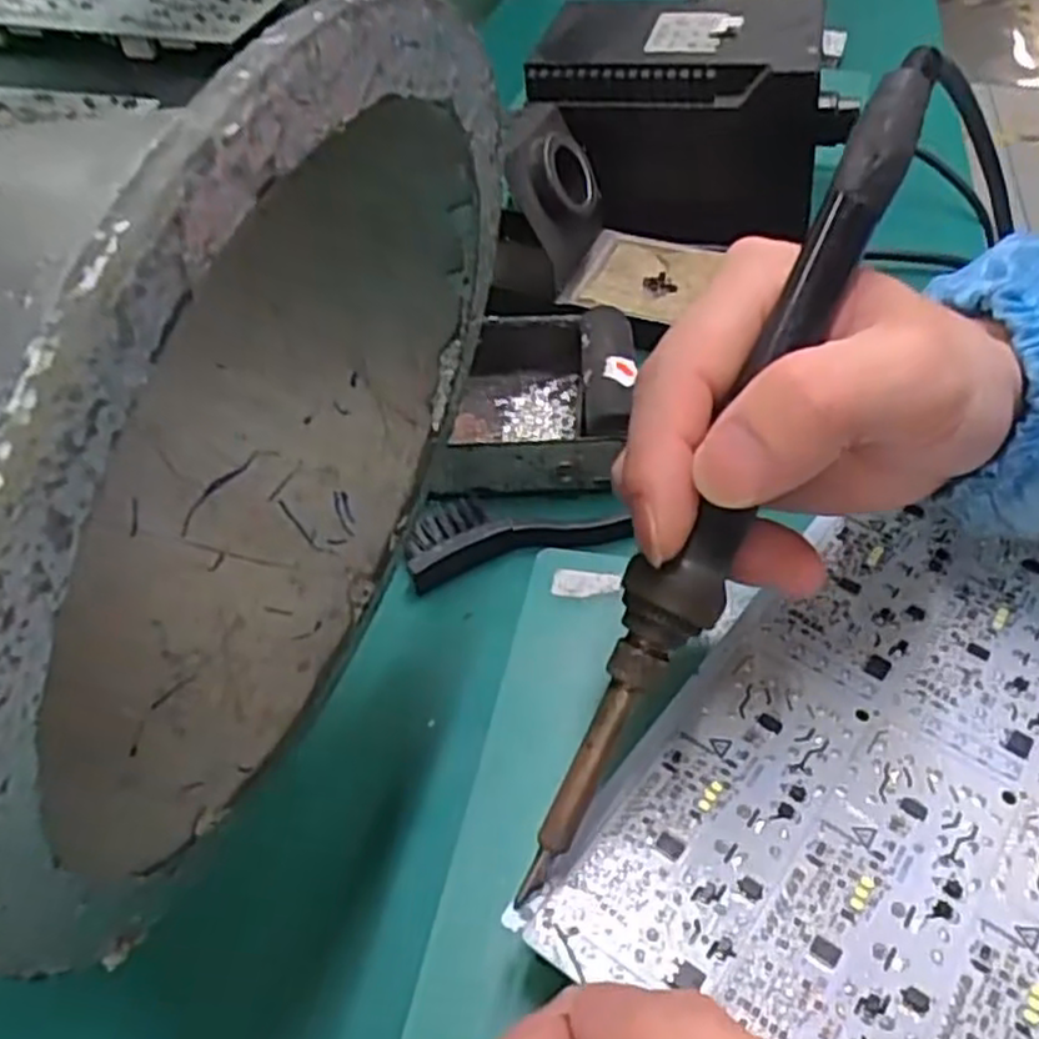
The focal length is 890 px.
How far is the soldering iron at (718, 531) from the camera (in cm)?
19.5
